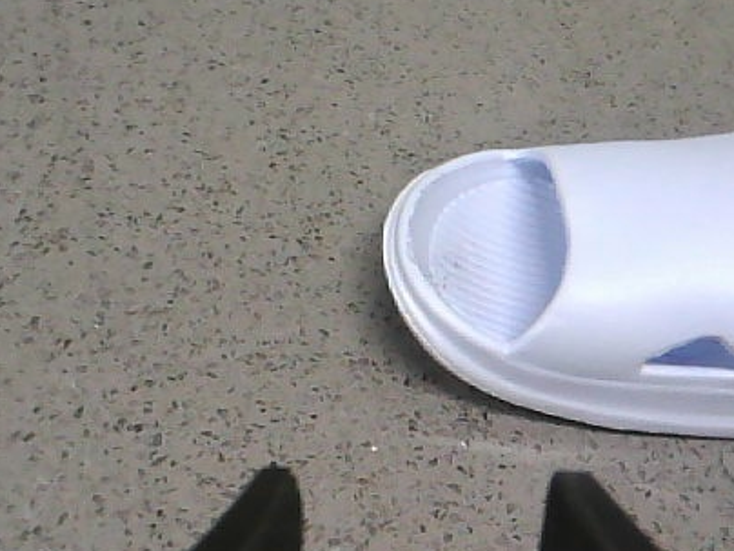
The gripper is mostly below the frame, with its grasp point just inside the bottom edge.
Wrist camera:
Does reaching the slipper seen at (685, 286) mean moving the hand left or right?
right
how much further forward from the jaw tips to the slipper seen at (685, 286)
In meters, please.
0.128 meters
